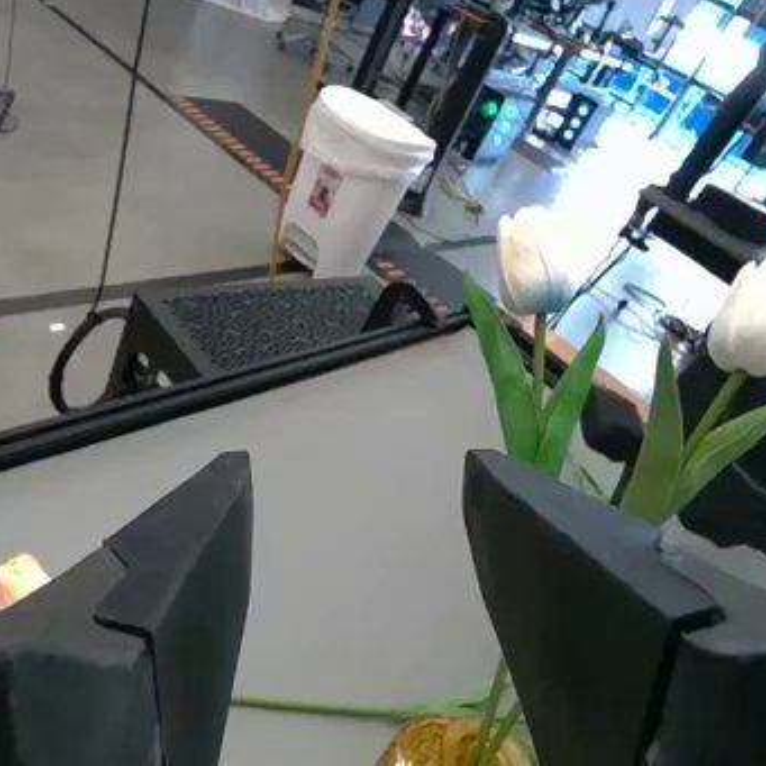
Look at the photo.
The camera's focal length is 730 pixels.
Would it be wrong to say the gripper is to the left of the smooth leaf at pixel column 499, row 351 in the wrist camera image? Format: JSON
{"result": "no"}
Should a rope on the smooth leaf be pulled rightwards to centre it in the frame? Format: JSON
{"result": "no"}
